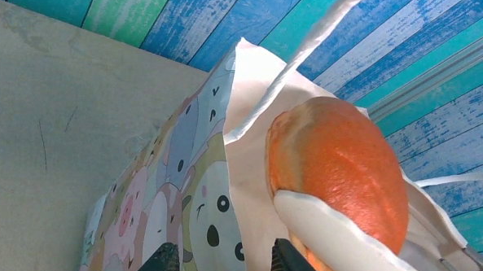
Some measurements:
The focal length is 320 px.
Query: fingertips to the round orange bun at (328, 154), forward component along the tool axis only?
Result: 0.050m
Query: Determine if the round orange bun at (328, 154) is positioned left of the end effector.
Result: no
